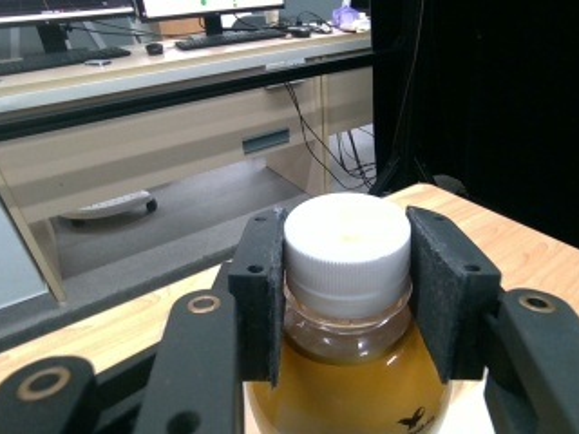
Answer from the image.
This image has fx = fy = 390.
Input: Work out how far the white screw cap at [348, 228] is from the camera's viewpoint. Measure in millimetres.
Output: 91 mm from the camera.
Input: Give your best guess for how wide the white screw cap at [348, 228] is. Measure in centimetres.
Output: Looks like 2.7 cm.
